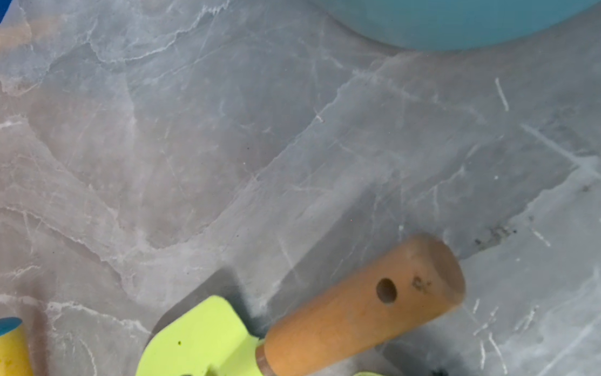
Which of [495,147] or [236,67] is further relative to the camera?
[236,67]

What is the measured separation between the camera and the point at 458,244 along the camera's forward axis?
13.1 centimetres

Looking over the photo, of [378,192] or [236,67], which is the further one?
[236,67]

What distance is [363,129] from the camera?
0.150m

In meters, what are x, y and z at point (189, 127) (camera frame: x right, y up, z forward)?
(-0.058, 0.030, 0.195)

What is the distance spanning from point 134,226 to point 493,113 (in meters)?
0.190

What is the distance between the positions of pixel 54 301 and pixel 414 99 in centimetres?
25.3

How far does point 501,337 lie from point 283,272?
0.090 meters

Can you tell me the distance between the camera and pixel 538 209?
0.120 m

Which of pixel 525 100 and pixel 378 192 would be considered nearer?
pixel 525 100

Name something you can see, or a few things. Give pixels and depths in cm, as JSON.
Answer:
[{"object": "light-green trowel", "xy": [211, 349], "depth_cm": 17.5}]

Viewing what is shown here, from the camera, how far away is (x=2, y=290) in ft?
0.905

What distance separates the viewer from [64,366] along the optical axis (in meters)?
0.238

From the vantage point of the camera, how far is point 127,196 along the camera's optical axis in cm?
21.5

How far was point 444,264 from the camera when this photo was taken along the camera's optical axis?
0.106 metres

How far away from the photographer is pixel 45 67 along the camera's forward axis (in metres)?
0.259

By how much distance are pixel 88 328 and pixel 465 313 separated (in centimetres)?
21.7

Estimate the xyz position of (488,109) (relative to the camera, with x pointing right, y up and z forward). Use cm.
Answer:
(6.8, 2.6, 12.8)
